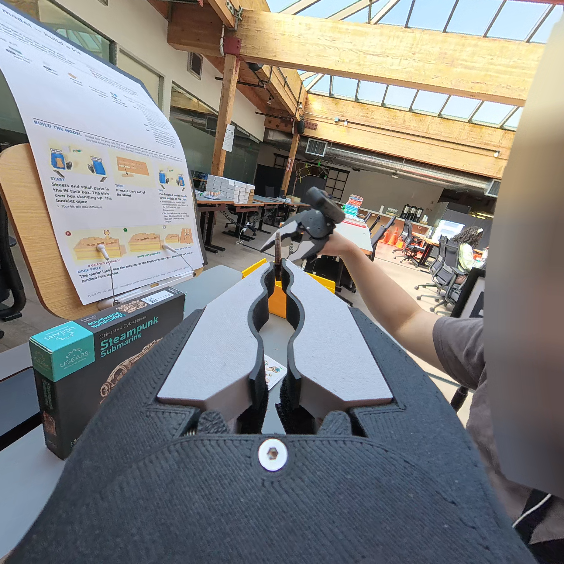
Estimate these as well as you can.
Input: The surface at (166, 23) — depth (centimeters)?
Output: About 416.5 cm.
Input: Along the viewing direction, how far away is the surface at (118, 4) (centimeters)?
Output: The surface at (118, 4) sits about 343.0 cm away.
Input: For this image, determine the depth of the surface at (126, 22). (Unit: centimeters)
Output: It's roughly 359.6 cm from the lens.
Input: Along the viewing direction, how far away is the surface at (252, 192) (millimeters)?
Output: Around 3853 mm.
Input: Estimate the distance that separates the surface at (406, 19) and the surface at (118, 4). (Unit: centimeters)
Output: Close to 443.4 cm.
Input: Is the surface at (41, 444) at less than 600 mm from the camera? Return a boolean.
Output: True
